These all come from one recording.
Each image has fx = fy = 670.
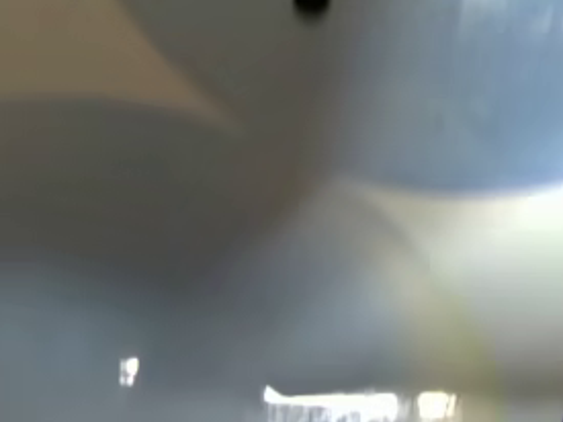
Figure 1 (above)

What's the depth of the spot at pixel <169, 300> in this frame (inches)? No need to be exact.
3
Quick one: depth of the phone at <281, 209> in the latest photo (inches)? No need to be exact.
3
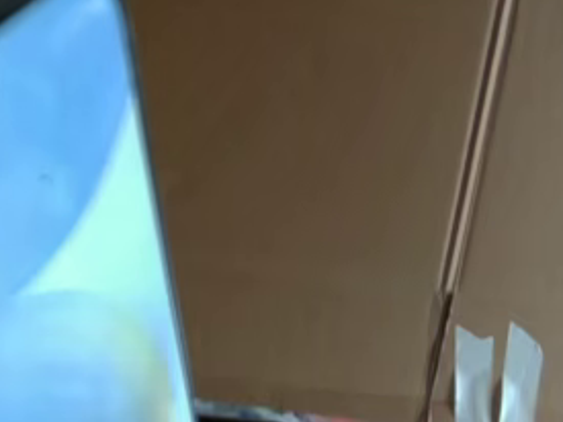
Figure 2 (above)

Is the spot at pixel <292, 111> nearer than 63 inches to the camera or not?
Yes
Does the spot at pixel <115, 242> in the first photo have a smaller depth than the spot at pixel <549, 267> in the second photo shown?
Yes
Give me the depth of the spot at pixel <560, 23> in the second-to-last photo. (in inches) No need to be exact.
3
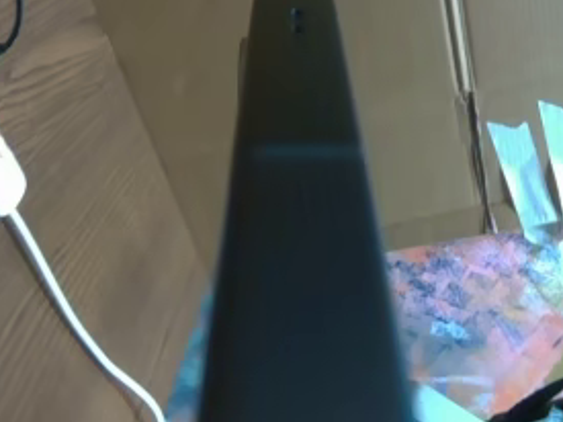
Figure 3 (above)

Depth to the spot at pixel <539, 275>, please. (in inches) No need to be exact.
40
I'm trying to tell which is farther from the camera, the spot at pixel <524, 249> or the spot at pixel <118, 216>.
spot at pixel <524, 249>
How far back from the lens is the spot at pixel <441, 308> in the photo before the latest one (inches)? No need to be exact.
34
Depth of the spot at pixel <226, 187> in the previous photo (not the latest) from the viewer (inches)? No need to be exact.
33
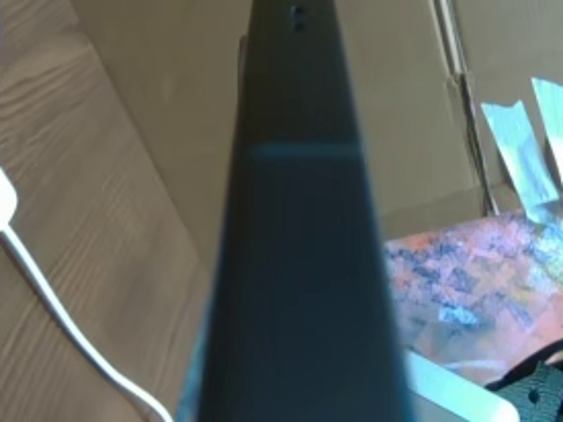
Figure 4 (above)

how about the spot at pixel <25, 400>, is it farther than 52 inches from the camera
No
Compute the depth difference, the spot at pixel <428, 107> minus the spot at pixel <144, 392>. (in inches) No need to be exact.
6
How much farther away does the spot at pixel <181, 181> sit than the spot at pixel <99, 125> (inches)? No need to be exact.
6
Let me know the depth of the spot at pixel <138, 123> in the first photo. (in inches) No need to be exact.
3
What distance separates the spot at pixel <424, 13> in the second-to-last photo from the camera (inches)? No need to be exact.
33
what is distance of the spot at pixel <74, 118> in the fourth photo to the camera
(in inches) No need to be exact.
31
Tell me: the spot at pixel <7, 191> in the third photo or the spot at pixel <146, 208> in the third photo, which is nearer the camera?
spot at pixel <7, 191> in the third photo
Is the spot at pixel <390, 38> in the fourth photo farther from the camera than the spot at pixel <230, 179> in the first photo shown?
Yes
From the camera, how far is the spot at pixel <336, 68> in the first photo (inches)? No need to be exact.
3
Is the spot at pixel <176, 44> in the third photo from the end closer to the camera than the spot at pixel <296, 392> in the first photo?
No
